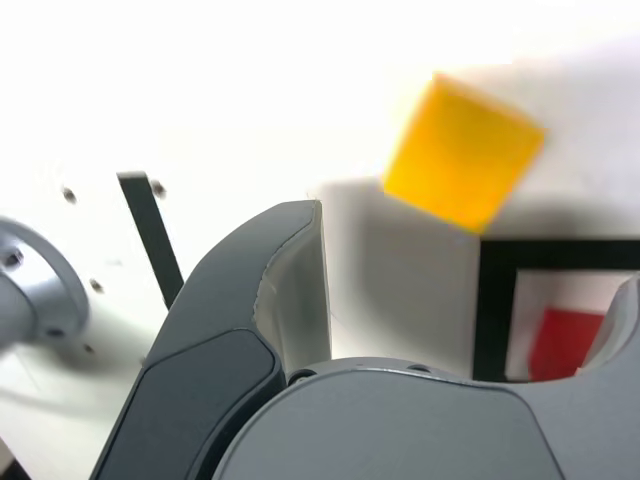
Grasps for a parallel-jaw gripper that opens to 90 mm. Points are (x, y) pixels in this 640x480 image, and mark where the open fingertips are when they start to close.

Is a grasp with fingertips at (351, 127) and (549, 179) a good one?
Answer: Yes

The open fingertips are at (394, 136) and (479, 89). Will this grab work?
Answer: No

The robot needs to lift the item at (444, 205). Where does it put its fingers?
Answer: [[365, 91], [540, 192]]

